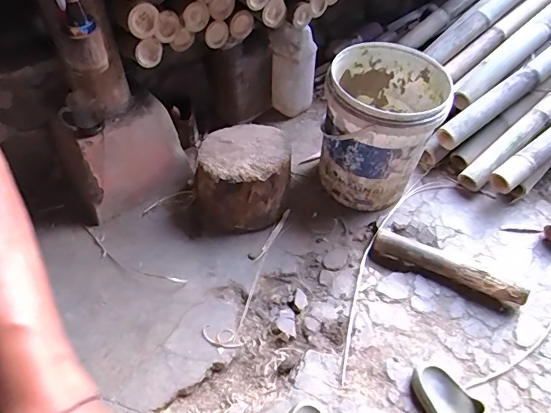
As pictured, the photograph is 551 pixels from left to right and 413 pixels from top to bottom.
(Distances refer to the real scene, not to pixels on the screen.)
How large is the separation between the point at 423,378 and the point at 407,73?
76.8cm

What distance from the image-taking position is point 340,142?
1130 millimetres

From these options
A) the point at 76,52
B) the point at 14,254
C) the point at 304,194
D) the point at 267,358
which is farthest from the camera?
the point at 304,194

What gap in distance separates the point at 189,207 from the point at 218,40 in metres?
0.454

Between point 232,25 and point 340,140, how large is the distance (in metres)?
0.404

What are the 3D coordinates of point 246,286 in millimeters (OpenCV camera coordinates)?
(-72, 200, 1119)

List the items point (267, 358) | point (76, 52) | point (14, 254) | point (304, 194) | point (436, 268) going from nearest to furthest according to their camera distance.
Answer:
point (14, 254), point (76, 52), point (267, 358), point (436, 268), point (304, 194)

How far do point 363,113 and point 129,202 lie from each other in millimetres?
666

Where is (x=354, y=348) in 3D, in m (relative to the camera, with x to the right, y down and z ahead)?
(0.184, 0.332, 1.036)

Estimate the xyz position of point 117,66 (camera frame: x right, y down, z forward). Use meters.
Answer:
(-0.389, -0.344, 1.100)

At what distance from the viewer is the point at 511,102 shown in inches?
53.49

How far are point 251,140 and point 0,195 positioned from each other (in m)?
0.942

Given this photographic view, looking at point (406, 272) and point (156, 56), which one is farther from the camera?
point (406, 272)

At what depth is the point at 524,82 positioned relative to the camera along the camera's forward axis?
1.365 metres

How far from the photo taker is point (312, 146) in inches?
56.43

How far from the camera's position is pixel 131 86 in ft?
3.886

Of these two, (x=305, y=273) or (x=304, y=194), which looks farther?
(x=304, y=194)

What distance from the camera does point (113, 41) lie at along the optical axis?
1.070 metres

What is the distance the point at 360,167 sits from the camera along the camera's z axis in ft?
3.774

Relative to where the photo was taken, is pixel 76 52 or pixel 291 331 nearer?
pixel 76 52

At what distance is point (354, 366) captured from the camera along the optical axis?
1.011 metres

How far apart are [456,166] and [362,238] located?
1.313ft

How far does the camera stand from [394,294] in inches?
44.38
